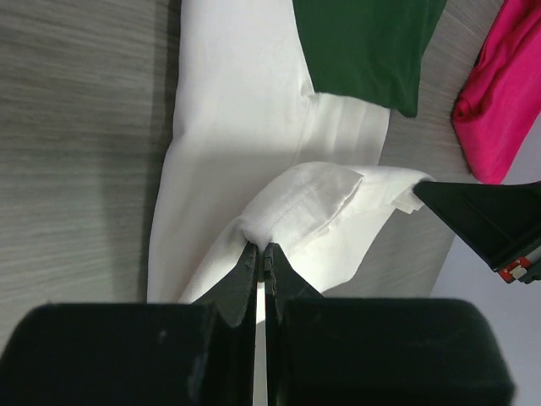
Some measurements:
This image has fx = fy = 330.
Query: How far is the point at (369,210) from me, looking through this camera? Tell me briefly.
Result: The point at (369,210) sits about 274mm away.
Query: Roughly how far is the point at (356,36) from the point at (476,160) in the actual scene? Tell me briefly.
Result: approx 353mm
Query: farther from camera: the point at (312,125) or the point at (19,309)? Tell me briefly.
Result: That's the point at (312,125).
Query: If I'm looking through this camera, how far away is the point at (443,111)? Tell me briefly.
Result: Around 404mm.
Query: Estimate depth: the point at (260,234). Tell me briefly.
Result: 142mm, roughly.
Query: Range to the point at (356,36)? Tell me briefly.
Result: 234mm or so.
Query: I need the actual distance from the point at (260,234) to the point at (443,111), not the on-screen one. Tell me briefly.
Result: It comes to 362mm.
Query: does the point at (476,160) sit further than 840mm away from the lens
Yes or no?
Result: No.
